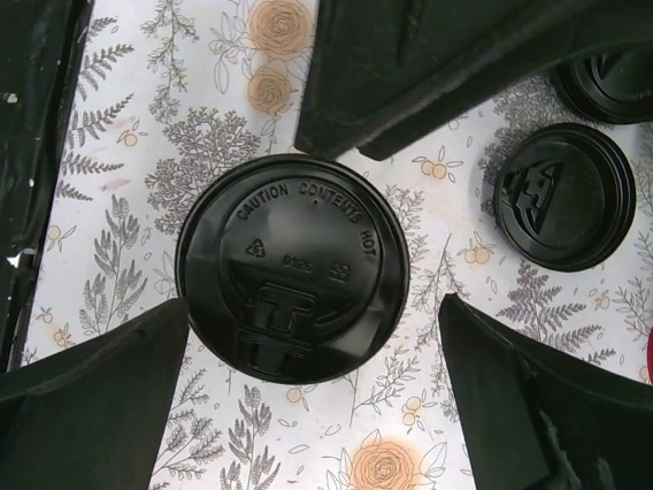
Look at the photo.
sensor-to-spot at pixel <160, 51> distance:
28 centimeters
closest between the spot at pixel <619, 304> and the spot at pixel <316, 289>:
The spot at pixel <316, 289>
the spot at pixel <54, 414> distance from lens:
7 centimeters
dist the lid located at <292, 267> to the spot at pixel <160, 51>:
19 centimeters
